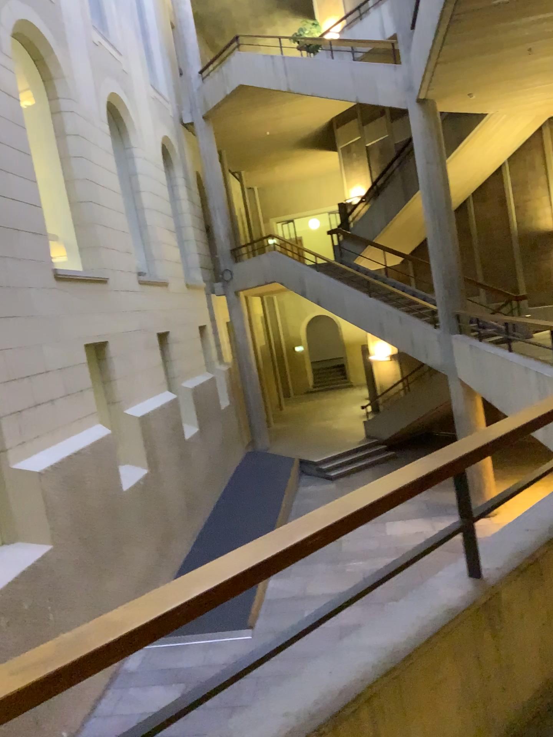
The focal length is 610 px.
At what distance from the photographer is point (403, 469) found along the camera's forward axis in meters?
1.84

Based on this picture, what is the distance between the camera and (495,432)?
2115 millimetres

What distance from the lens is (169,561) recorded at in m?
1.42

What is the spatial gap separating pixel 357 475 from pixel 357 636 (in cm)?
47

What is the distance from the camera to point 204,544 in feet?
4.94

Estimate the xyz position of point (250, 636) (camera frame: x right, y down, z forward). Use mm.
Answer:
(-59, 664, 1473)

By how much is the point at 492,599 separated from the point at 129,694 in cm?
123

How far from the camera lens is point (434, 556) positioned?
203cm

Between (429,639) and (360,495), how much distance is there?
0.50m

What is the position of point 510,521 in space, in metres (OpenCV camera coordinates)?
(0.91, 0.63, 2.39)

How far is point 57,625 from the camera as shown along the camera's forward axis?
122 centimetres

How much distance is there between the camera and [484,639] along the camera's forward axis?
6.39 ft

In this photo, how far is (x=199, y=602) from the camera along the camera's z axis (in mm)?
1301

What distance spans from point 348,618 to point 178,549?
68 cm

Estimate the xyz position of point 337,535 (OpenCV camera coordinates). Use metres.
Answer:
(0.16, 0.46, 1.60)

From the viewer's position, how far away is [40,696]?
1082 mm
